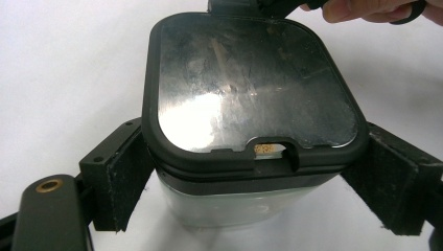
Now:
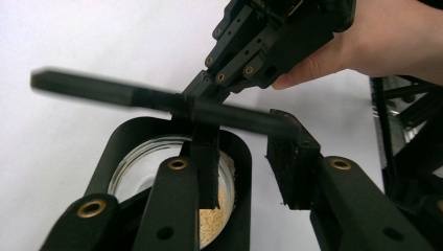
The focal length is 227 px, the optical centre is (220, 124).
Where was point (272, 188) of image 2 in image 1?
hidden
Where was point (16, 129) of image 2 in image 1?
[59, 68]
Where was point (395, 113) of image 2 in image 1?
out of view
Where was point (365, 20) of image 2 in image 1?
out of view
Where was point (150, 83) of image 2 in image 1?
hidden
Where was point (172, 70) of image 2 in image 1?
hidden
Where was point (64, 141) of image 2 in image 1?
[103, 85]
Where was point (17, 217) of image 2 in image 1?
[48, 151]
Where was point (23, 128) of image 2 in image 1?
[66, 68]
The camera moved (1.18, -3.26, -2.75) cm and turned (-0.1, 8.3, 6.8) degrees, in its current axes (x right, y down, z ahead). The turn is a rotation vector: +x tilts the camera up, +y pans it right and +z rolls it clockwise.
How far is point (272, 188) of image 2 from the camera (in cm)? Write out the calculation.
Match in image 1: hidden, so can't triangulate
Depth by eye ≈ 20.0 cm
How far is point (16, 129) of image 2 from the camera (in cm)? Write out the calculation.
Match in image 1: (59, 68)
Lens distortion: small
Without the rotation = (59, 68) rotated by (0.1, -8.3, -6.8) degrees = (-3, 84)
Parallax in y = 84 − 129 = -45 px
Pixels from centre = 84 − 124 = -40 px
Depth = (focal length × move down − pixels from centre × move ahead) ÷ parallax = (227 × (-3.26) − (-40) × (-2.75)) ÷ (-45) = (-740.02 − 110) ÷ (-45) = -850.02 ÷ (-45) = 18.9 cm
